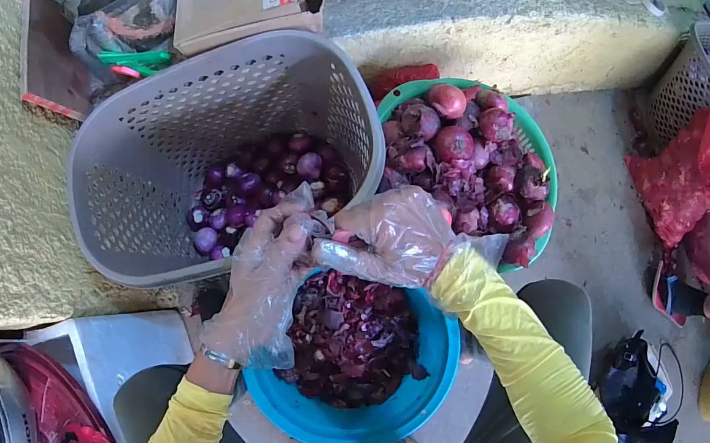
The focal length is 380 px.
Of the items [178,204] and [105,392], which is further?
[178,204]

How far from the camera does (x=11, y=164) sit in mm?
361

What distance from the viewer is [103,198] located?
1.694 ft

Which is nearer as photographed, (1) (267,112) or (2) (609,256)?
(1) (267,112)

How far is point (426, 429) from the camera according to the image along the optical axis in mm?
782

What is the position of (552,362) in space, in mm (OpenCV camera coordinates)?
(186, 120, 296)

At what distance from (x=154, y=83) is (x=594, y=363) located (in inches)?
45.08

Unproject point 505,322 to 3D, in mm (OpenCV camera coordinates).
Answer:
(139, 87, 315)

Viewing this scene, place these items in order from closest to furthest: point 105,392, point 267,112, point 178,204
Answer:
1. point 105,392
2. point 267,112
3. point 178,204

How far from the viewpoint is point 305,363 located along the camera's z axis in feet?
2.37

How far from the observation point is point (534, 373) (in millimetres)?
297

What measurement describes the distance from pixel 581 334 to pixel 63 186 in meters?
0.76

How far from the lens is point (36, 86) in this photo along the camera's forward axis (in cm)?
39.2

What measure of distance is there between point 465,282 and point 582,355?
18.7cm

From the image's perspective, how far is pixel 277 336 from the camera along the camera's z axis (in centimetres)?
31.6

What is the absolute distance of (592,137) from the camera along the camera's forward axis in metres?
0.91

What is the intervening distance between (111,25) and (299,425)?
0.77 meters

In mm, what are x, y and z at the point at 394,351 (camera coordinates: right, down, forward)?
(85, 263, 741)

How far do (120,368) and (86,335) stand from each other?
84 mm

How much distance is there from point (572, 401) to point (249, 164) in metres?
0.75

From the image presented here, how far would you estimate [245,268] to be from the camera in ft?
1.08

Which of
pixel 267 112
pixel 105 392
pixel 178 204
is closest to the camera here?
pixel 105 392
